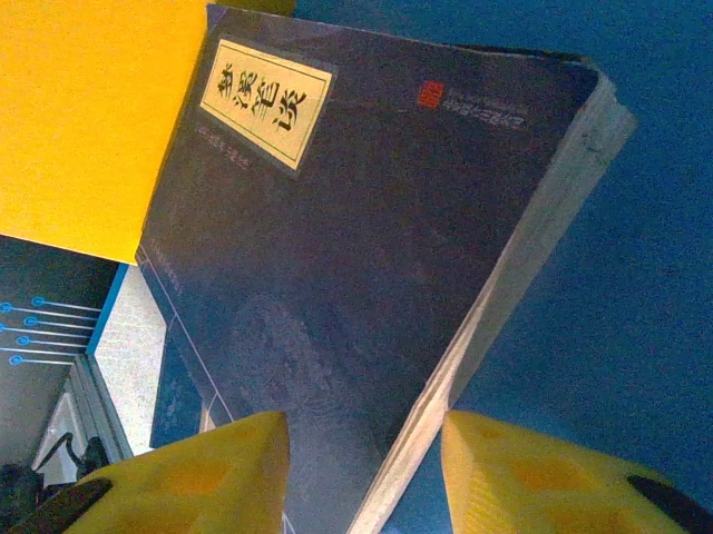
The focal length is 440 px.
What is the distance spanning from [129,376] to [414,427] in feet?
2.043

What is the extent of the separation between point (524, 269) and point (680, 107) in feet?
0.163

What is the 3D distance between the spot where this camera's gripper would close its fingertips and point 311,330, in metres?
0.033

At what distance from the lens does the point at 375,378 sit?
98 millimetres

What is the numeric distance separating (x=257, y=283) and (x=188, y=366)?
5.1 centimetres

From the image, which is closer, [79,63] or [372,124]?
[372,124]

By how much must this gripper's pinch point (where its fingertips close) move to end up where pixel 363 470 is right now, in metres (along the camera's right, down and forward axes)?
(0.000, 0.010, 0.004)

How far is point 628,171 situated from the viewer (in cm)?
9.8

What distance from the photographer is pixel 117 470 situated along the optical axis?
66 mm

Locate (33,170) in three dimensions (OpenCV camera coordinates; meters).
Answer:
(-0.143, -0.044, 0.190)

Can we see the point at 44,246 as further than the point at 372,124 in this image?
Yes

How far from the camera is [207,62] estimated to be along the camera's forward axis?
0.197 meters

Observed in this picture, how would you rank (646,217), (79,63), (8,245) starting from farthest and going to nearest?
1. (8,245)
2. (79,63)
3. (646,217)

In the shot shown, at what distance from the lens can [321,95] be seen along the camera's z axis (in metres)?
0.130

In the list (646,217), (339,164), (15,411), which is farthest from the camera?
(15,411)

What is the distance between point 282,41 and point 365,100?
5.9 cm

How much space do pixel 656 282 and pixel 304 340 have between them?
8.3cm

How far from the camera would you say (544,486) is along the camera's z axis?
2.79 inches

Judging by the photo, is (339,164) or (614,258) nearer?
(614,258)

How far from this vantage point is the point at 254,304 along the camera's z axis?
13.8 cm

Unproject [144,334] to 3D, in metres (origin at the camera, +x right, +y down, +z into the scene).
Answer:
(-0.298, 0.088, 0.605)

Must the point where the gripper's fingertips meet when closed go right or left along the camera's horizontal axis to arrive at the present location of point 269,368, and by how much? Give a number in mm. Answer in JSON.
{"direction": "left", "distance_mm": 27}

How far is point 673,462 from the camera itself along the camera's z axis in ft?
0.271

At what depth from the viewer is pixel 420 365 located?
0.090 m

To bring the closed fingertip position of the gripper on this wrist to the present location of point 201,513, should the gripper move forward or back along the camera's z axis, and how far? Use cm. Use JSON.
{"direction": "back", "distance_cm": 3.7}

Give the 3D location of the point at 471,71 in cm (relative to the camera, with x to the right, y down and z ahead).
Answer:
(2.4, -4.2, 9.2)

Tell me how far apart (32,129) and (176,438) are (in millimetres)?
367
